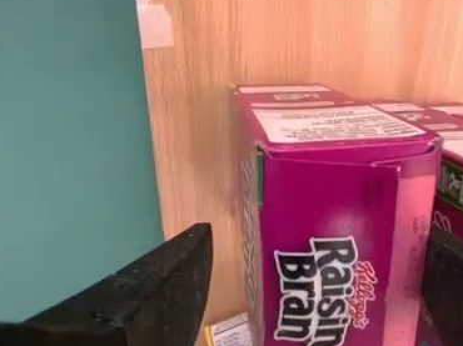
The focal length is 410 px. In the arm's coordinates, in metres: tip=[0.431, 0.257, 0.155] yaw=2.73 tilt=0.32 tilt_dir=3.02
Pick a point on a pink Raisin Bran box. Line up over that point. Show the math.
Pink Raisin Bran box: at (339, 164)
Going straight down, the gripper lands at: (315, 240)
Offset right in the picture: about -0.002 m
Offset up in the picture: about 0.025 m
Picture right, in the arm's axes = (cos(yaw), sin(yaw)) = (cos(2.73), sin(2.73)) = (-0.916, 0.400)
Picture up, in the arm's axes = (-sin(yaw), cos(yaw)) = (-0.400, -0.916)
Move = offset right * picture right + offset up * picture up = -0.002 * (-0.916, 0.400) + 0.025 * (-0.400, -0.916) = (-0.008, -0.024) m
Goal = tip + move = (0.431, 0.257) + (-0.008, -0.024) = (0.423, 0.233) m
Distance to move = sqrt((-0.008)^2 + (-0.024)^2) = 0.025 m
Already lined up (within 0.02 m)? 0.025 >= 0.02, so no
